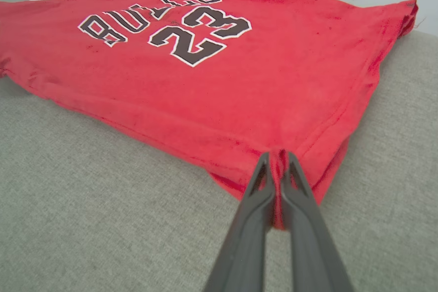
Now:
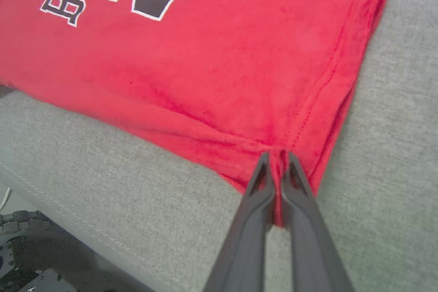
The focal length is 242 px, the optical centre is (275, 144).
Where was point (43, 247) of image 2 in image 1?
out of view
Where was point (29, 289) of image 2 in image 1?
out of view
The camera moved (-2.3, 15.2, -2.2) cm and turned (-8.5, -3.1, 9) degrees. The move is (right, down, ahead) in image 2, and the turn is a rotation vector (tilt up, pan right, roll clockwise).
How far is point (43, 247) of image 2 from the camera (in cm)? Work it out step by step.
Same point in image 1: out of view, so can't triangulate
Depth by eye ≈ 39.7 cm
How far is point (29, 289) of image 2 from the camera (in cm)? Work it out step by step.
Same point in image 1: out of view, so can't triangulate
Depth by eye ≈ 36.4 cm
